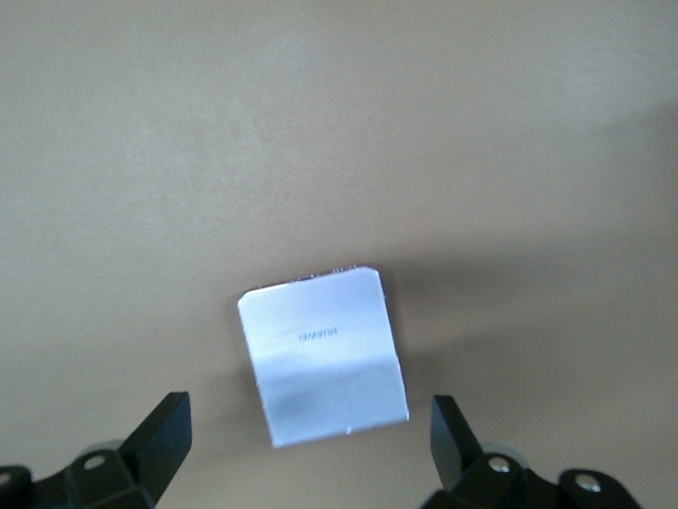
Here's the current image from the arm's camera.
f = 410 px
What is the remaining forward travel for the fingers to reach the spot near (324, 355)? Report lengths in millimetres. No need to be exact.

approximately 47 mm

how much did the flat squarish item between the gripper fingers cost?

can't tell from the photo

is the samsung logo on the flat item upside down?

The logo is upside down, but it reads HUAWEI, not Samsung.

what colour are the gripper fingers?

black

